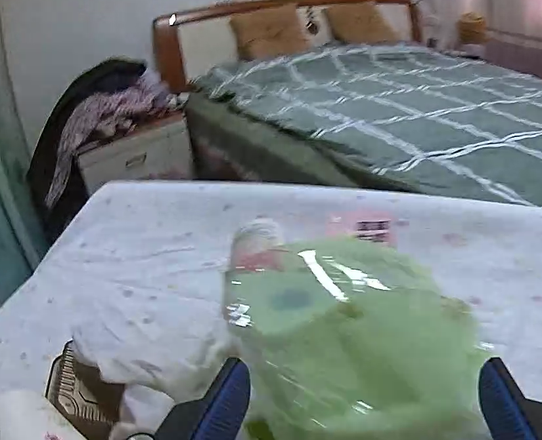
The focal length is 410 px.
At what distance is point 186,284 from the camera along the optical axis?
0.33 meters

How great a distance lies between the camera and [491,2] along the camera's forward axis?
263.2cm

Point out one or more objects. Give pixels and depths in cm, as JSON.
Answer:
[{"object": "crumpled green plastic bag", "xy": [349, 359], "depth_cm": 15.3}]

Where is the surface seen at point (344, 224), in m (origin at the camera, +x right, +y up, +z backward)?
(0.056, -0.003, -0.303)

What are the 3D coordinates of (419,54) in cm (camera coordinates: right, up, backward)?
(91.2, 111.8, -236.5)

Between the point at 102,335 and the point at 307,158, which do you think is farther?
the point at 307,158

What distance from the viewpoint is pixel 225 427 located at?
0.311 ft

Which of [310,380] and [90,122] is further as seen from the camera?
[90,122]

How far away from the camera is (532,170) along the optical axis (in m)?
0.81

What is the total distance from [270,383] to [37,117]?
7.789 ft

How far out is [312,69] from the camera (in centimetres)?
201.7

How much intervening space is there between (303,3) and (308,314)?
8.613ft

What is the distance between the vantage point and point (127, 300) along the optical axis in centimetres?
32.9

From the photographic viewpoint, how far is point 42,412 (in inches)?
5.97

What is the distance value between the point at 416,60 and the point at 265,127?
1.43m

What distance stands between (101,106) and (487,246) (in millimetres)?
1921

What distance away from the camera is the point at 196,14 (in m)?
2.12
